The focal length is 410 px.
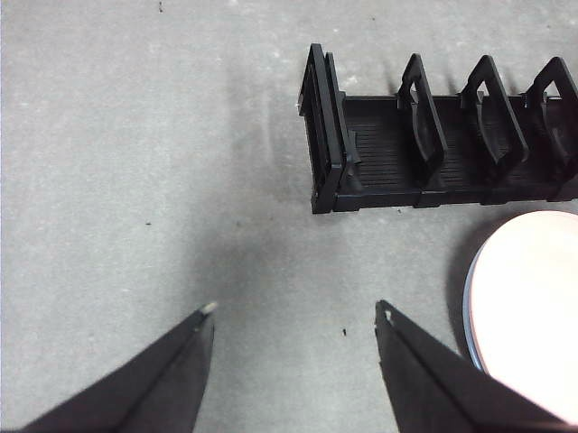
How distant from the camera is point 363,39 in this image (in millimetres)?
460

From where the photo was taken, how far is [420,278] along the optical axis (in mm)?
351

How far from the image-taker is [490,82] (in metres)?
0.352

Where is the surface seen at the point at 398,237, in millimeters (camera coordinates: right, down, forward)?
(91, 18, 364)

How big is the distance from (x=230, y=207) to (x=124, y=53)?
199 millimetres

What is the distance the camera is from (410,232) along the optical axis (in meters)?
0.368

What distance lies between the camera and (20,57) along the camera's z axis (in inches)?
15.44

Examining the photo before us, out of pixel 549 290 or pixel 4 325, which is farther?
pixel 549 290

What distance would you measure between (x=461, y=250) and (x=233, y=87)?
0.874ft

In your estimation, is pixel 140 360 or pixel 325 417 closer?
pixel 140 360

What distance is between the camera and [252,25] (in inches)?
17.59

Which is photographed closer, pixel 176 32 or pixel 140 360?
pixel 140 360

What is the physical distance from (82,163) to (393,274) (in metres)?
0.283

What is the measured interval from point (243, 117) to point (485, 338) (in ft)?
0.933

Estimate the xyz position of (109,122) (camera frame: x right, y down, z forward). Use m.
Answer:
(-0.169, -0.086, 0.374)

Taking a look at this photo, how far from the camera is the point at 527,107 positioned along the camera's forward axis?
1.389 ft

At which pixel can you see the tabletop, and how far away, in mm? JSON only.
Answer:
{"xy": [135, 179], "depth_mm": 355}

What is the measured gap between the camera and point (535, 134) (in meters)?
0.415
